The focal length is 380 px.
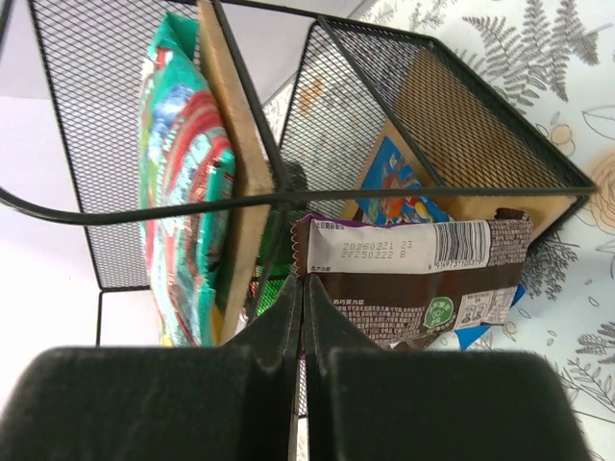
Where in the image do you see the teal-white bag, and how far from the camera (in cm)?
(183,174), 13.6 cm

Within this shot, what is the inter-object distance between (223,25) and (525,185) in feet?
0.573

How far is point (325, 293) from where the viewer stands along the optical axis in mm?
120

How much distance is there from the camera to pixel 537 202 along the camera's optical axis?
19.2 centimetres

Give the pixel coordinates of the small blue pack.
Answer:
[392, 182]

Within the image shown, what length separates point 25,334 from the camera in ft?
2.002

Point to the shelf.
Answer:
[433,105]

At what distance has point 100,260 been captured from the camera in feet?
1.140

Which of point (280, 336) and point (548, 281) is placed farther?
point (548, 281)

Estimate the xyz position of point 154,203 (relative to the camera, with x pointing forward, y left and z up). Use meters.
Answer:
(0.164, 0.067, 0.014)

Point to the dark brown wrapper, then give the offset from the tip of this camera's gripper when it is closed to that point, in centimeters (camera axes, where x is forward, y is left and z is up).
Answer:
(412, 278), offset (1.1, -4.6, 0.1)

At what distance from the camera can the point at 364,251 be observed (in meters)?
0.151

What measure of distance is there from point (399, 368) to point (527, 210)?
199 millimetres

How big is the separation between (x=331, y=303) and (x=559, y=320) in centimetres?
16.0

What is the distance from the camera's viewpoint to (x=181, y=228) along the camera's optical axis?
137 millimetres

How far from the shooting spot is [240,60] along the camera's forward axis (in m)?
0.171

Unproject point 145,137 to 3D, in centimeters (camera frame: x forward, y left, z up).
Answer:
(17.7, 7.6, 4.6)

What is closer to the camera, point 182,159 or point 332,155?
point 182,159

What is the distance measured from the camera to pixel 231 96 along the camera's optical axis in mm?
149

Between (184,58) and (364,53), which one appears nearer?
(184,58)

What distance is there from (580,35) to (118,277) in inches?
15.74
